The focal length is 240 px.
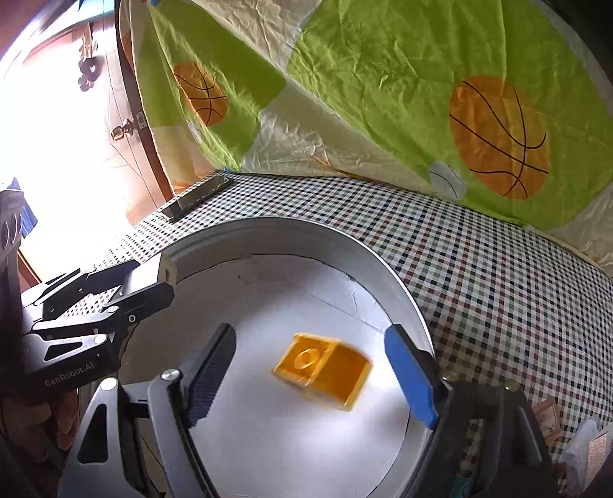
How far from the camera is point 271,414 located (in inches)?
5.75

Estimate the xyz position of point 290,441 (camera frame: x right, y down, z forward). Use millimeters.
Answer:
(-13, 124, 130)

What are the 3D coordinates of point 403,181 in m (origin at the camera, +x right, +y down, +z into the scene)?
(0.148, -0.130, 0.334)

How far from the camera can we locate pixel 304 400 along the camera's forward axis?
0.151 meters

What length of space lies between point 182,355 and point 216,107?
1.417 ft

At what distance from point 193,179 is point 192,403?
64.8 centimetres

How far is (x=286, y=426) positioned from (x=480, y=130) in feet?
1.191

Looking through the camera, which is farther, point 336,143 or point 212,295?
point 336,143

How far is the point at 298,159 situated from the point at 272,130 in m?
0.072

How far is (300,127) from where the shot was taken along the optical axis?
0.344 metres

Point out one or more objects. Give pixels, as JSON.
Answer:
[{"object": "yellow block", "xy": [324, 372]}]

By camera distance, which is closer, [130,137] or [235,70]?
[235,70]

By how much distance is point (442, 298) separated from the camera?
0.204 meters

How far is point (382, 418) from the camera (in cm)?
13.2

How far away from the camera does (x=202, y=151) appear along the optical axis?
0.480 metres

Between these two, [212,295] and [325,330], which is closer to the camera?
[325,330]

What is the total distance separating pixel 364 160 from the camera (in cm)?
34.3

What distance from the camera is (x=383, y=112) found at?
25.5cm
